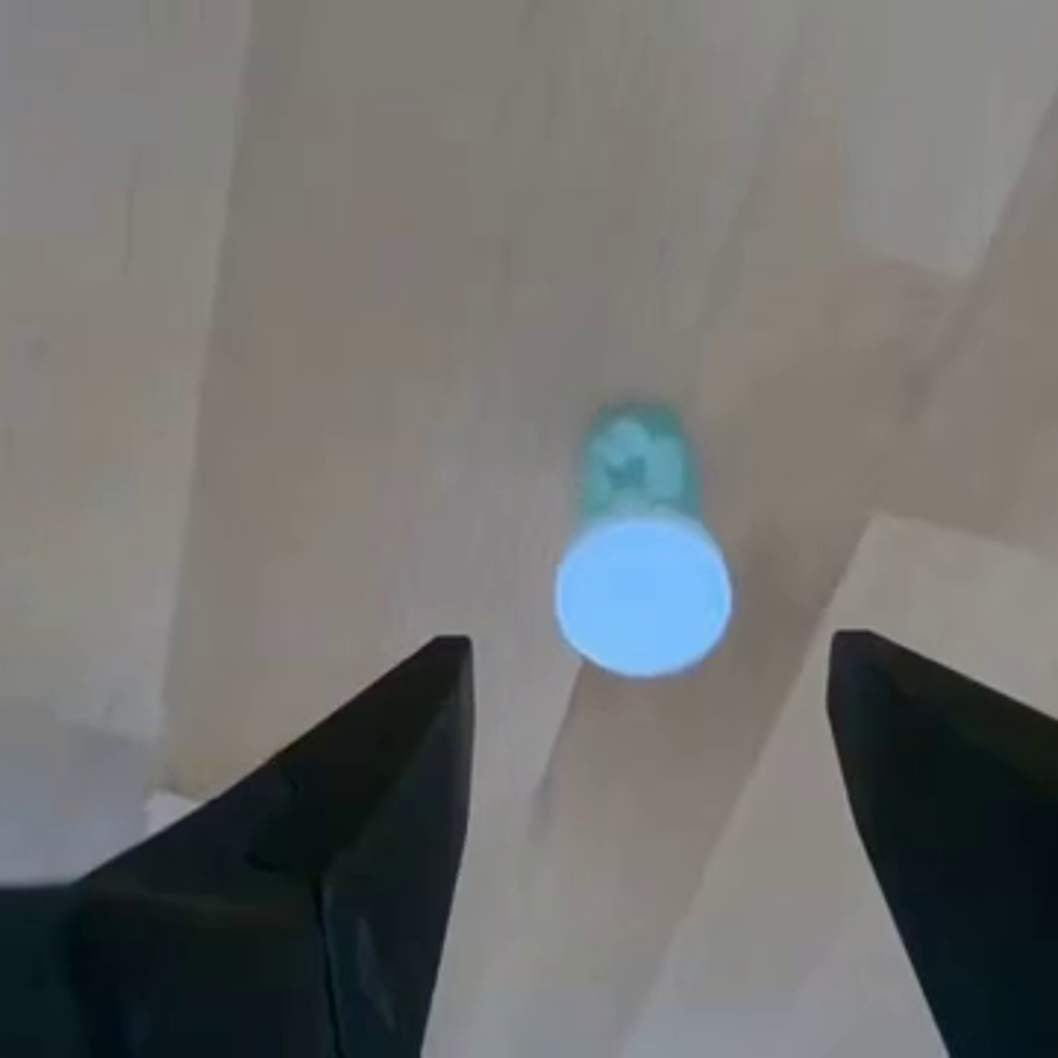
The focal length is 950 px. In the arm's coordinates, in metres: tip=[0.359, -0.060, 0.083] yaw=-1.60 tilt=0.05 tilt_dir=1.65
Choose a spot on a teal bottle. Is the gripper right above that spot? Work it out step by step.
Teal bottle: pixel (645, 589)
Spot straight below the gripper: (639, 574)
Gap right in the image ≈ 0.001 m
Gap up in the image ≈ -0.002 m
Image right, in the arm's axes = (cos(yaw), sin(yaw)) = (cos(-1.60), sin(-1.60)) = (-0.029, -1.000)
Image up, in the arm's axes = (-sin(yaw), cos(yaw)) = (1.000, -0.029)
Move = gap right × image right + gap up × image up = 0.001 × (-0.029, -1.000) + (-0.002) × (1.000, -0.029) = (-0.002, -0.001) m
Target = tip + move = (0.359, -0.060) + (-0.002, -0.001) = (0.357, -0.061) m
Distance to move = √((-0.002)² + (-0.001)²) = 0.002 m
Lined up (within 0.02 m)? 0.002 < 0.02, so yes
